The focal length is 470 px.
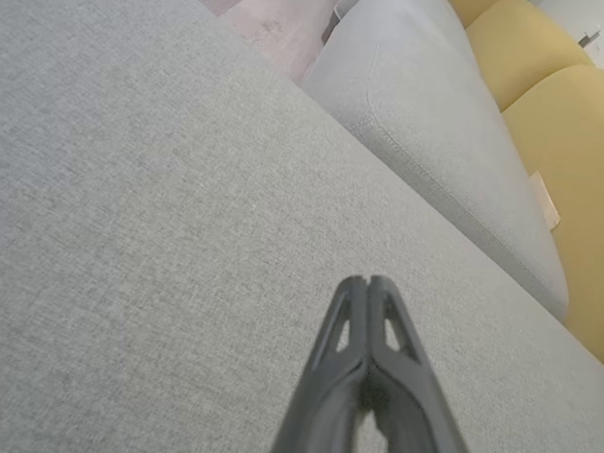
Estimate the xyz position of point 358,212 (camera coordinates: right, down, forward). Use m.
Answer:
(0.041, -0.010, 0.338)

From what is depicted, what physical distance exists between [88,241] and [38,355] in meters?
0.05

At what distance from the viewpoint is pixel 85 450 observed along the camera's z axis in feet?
0.49

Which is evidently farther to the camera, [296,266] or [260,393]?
[296,266]

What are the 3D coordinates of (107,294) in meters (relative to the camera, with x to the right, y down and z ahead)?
(-0.072, 0.025, 0.183)

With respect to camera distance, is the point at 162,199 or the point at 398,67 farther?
the point at 398,67

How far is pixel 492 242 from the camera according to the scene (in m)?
0.71

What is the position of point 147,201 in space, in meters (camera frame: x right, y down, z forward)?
(-0.068, -0.011, 0.221)

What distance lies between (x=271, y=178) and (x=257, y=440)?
0.514 ft

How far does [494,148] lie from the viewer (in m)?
0.94

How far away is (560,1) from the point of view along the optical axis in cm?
265.1

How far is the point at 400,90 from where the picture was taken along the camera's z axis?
744 millimetres

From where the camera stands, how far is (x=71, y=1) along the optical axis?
28.1 centimetres

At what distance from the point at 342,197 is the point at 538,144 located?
1201mm

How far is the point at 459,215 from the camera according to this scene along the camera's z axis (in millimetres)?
689

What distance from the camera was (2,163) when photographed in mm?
189

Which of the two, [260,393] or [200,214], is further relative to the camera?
[200,214]

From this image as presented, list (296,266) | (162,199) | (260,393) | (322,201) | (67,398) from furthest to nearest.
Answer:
1. (322,201)
2. (296,266)
3. (162,199)
4. (260,393)
5. (67,398)

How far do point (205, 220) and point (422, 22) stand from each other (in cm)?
124.6

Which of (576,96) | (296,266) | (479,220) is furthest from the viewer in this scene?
(576,96)

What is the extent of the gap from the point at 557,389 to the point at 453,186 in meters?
0.37

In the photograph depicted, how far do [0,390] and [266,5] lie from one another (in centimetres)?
169.1

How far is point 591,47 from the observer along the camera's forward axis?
2.03m
